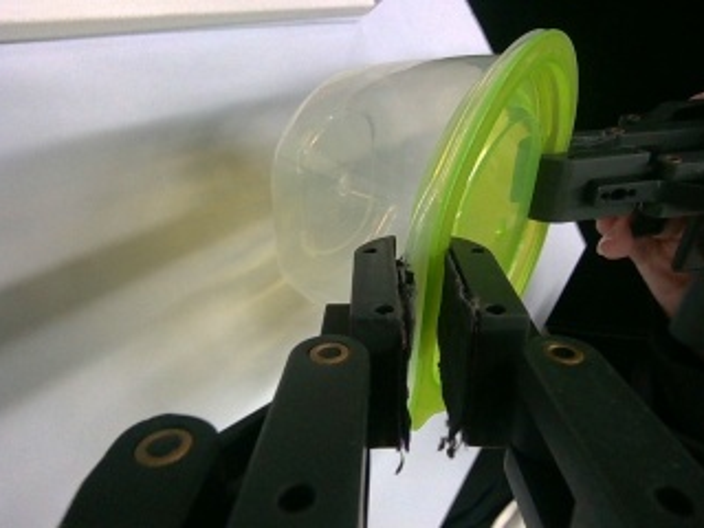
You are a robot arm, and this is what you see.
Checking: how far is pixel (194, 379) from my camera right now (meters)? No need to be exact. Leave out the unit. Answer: 0.17
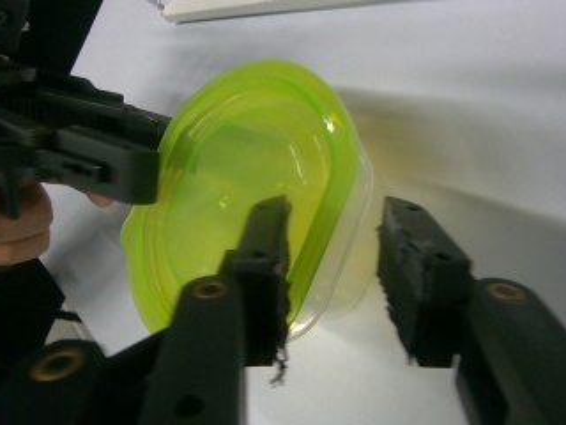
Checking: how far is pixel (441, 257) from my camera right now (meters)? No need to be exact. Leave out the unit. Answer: 0.08
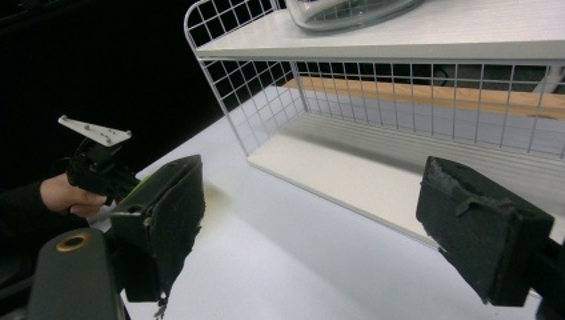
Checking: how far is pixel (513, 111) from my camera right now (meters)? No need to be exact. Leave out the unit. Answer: 0.39
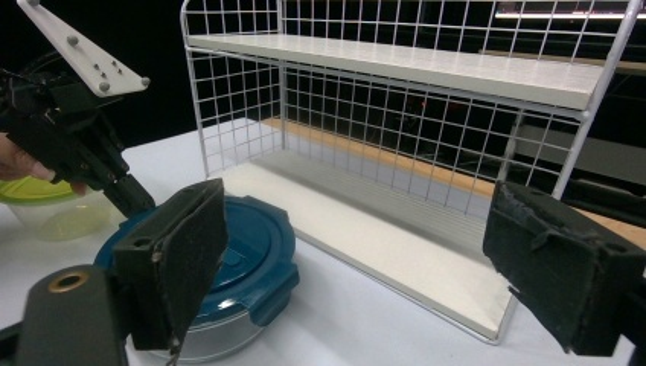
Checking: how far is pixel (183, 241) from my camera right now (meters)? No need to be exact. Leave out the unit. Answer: 0.07
